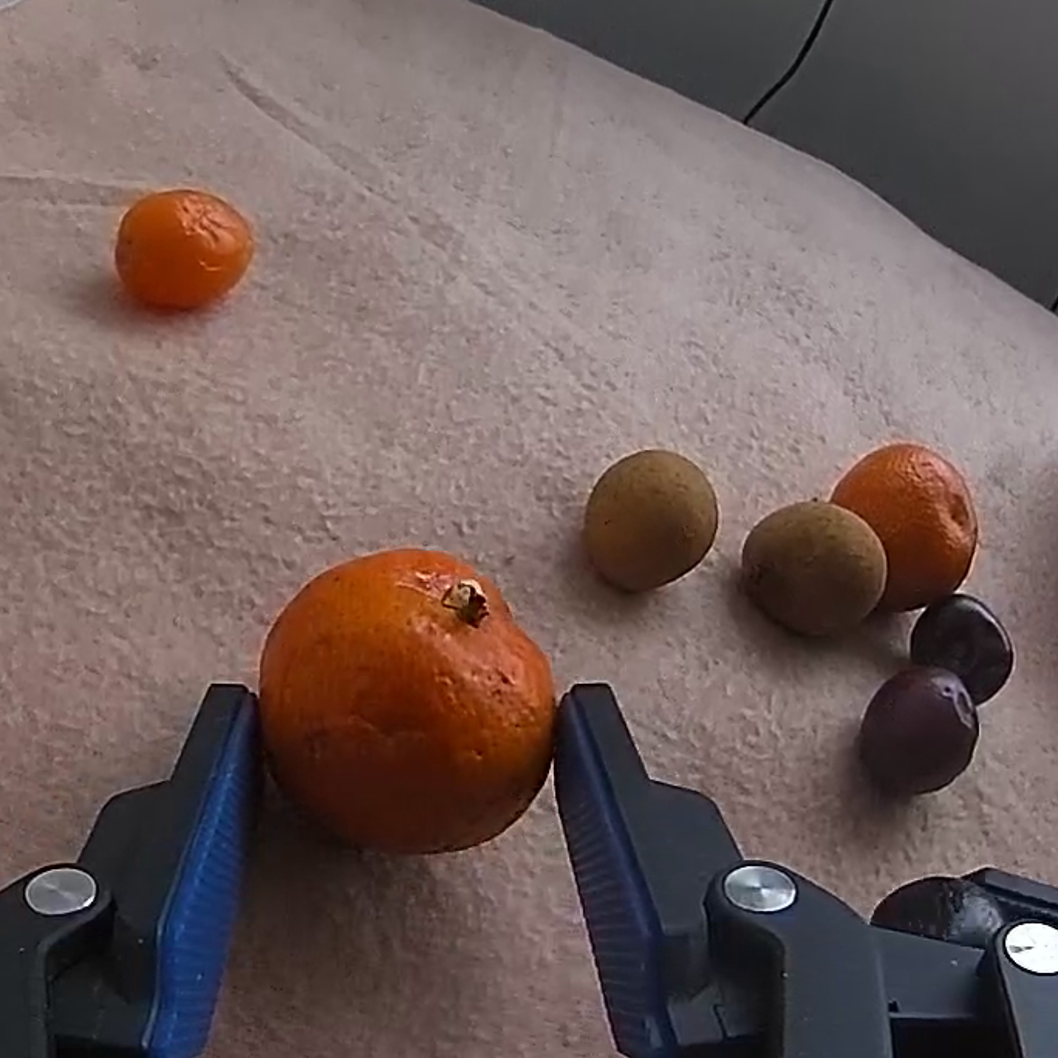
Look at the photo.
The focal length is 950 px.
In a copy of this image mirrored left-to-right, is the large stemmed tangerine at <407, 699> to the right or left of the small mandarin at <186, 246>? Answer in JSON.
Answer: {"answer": "left"}
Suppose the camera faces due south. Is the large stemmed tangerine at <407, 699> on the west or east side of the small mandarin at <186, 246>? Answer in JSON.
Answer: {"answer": "west"}
